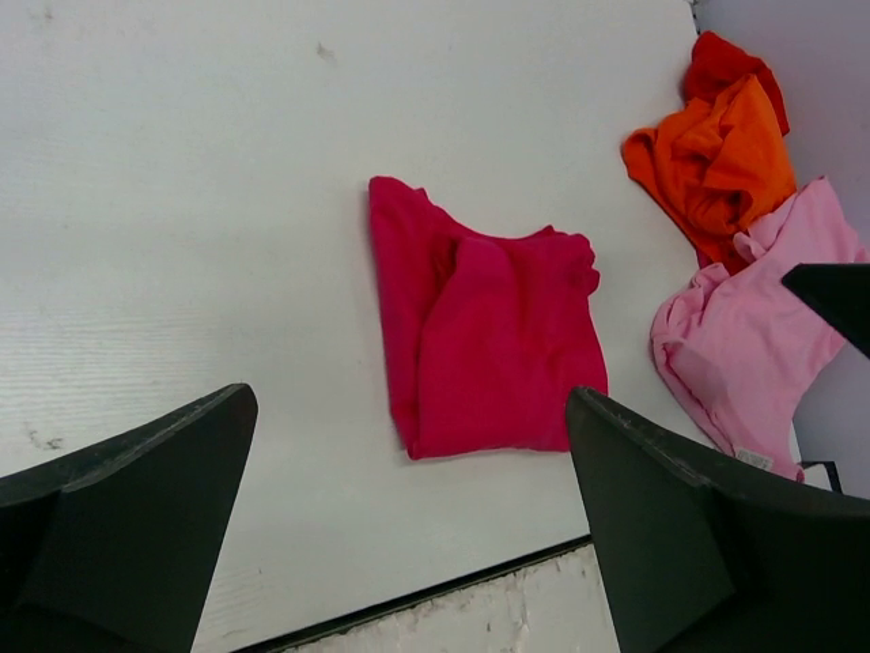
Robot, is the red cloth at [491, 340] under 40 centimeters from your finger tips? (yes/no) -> Yes
